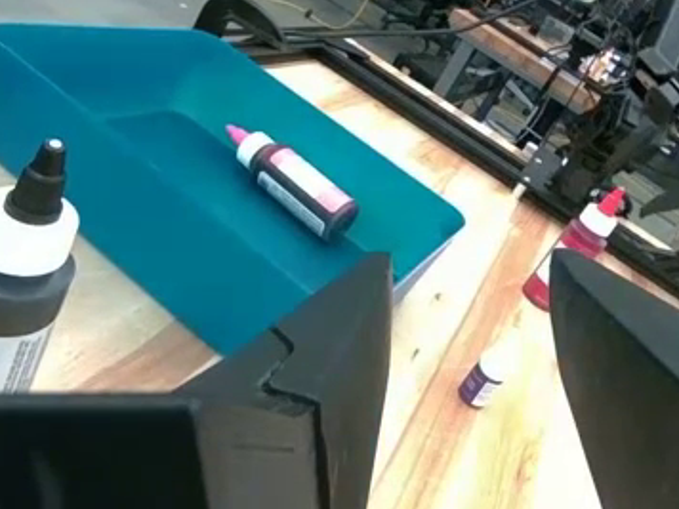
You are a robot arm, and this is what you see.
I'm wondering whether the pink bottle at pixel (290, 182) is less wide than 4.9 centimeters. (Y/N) Y
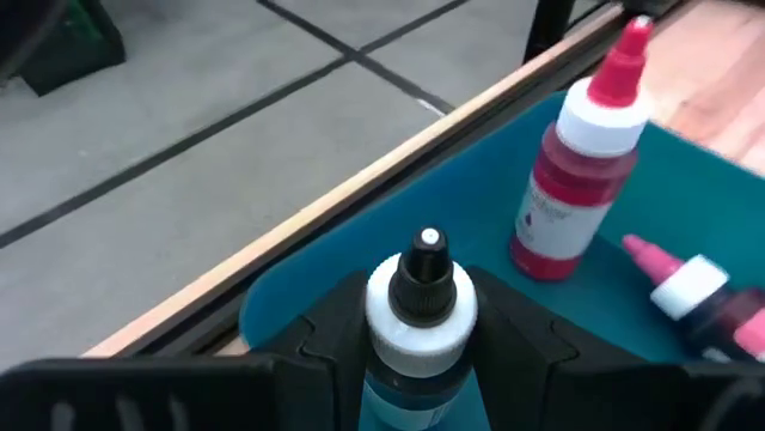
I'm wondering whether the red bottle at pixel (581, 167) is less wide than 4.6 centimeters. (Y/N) Y
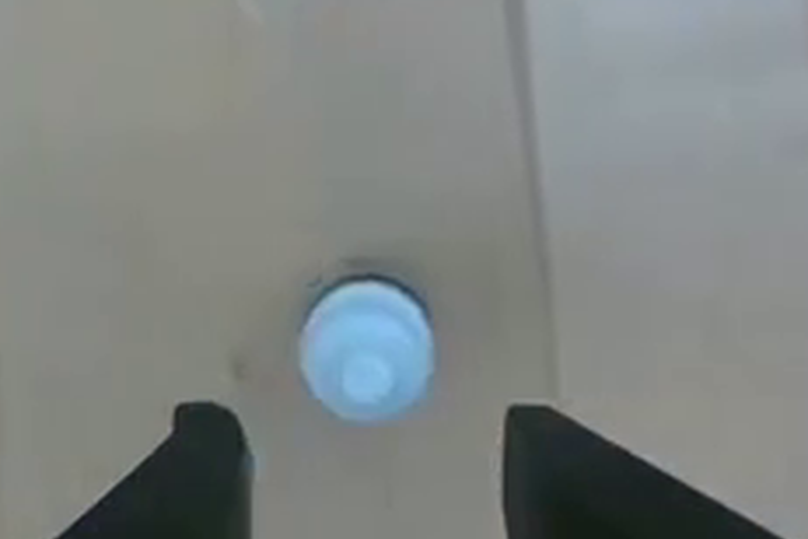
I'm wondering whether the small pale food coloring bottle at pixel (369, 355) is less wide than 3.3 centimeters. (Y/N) Y
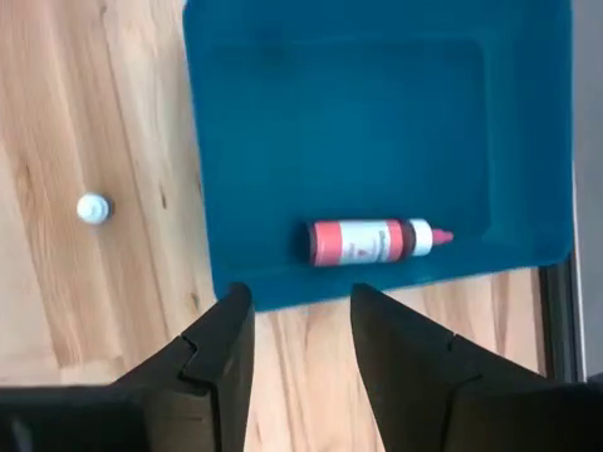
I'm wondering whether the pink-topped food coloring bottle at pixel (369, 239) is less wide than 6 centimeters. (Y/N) Y
